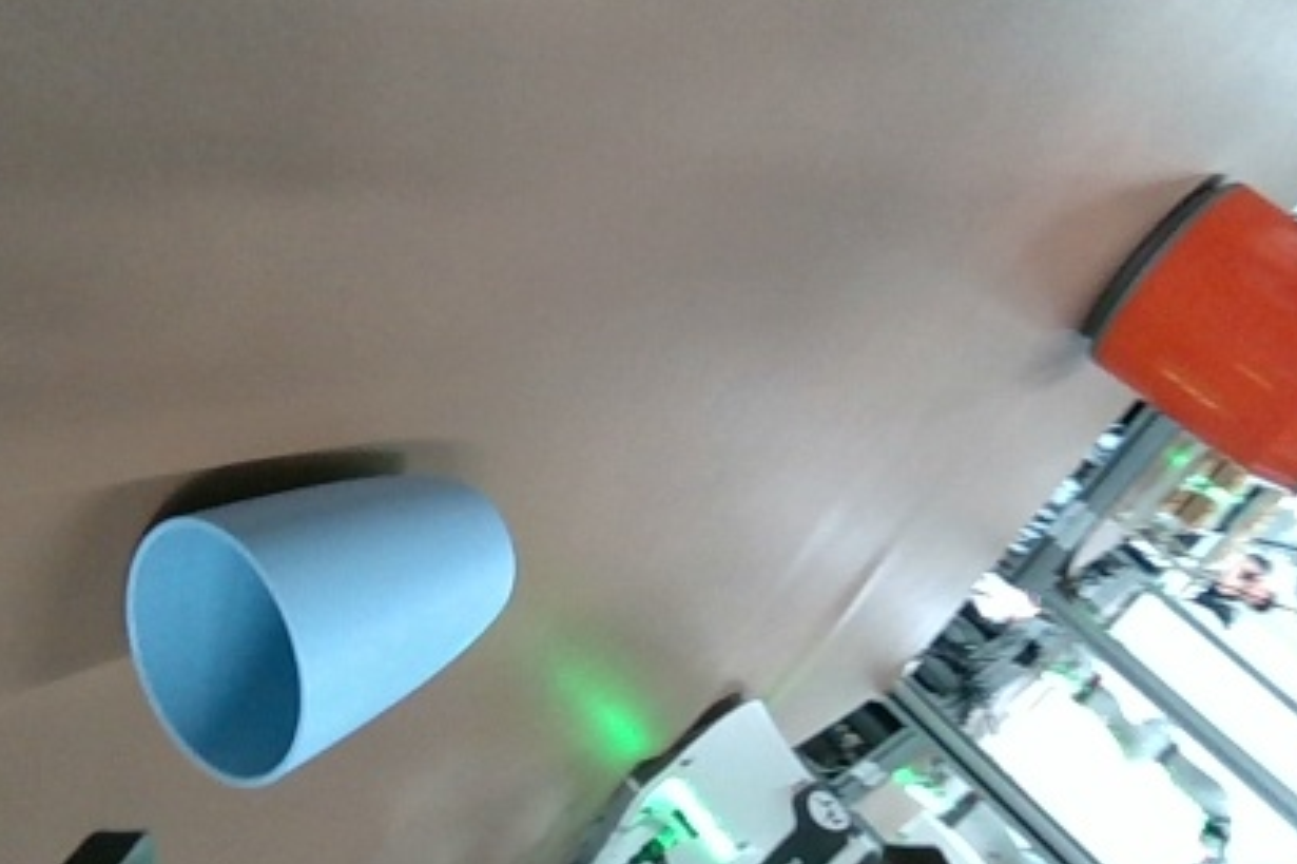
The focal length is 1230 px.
Estimate the distance from the camera to the cup. Report lengths in inches. Round it. Answer: 13 inches
Quick check: the cup wider than 5.4 inches? Answer: no
Longest side of the cup — how long? Report lengths in inches. Round it. Answer: 5 inches
how far apart the orange can at [1254, 330] and the cup at [317, 618]
Report lengths in inches. Round it. Answer: 33 inches
Give me the depth of the orange can. Report lengths in inches. Round it. Answer: 37 inches
